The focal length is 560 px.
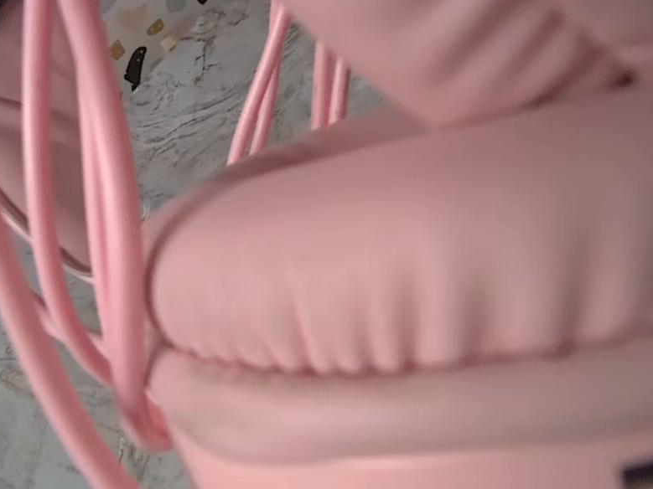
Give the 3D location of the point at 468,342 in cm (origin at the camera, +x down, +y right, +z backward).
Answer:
(0.9, 1.3, -5.8)

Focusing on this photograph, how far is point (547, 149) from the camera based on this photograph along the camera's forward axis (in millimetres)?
54

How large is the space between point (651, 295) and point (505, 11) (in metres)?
0.027

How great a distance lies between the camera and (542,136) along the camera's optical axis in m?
0.055

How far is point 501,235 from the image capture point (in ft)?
0.176

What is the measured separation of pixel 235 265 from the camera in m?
0.062

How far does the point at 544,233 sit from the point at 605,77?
16mm

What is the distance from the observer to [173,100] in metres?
0.609

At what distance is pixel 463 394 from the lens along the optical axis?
0.057 meters

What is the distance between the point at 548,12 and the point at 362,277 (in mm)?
27

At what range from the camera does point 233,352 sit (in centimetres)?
6.7

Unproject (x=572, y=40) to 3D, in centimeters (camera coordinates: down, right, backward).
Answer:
(-1.7, 2.1, -5.6)

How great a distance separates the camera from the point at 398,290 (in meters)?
0.056

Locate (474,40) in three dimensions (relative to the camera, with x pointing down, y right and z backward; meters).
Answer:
(-0.018, 0.013, -0.055)

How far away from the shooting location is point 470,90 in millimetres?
58
